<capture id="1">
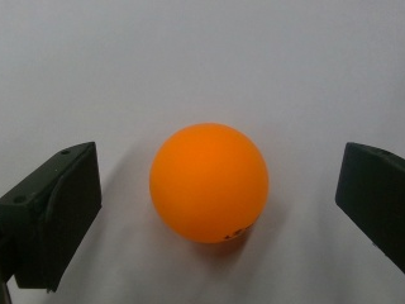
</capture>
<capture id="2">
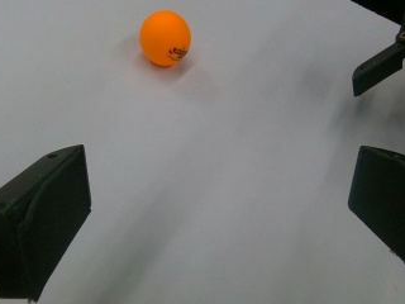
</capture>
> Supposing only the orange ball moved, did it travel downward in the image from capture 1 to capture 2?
No
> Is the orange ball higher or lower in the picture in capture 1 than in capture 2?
Lower
